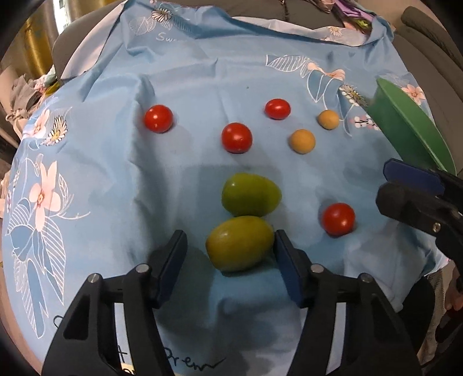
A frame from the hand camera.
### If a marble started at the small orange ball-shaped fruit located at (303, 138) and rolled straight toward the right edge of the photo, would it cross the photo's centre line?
no

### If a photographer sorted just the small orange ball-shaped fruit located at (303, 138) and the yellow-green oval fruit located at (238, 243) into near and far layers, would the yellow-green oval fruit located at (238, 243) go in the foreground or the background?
the foreground

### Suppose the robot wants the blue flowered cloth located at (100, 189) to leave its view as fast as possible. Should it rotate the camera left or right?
right

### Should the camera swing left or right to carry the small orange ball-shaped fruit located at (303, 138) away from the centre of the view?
left

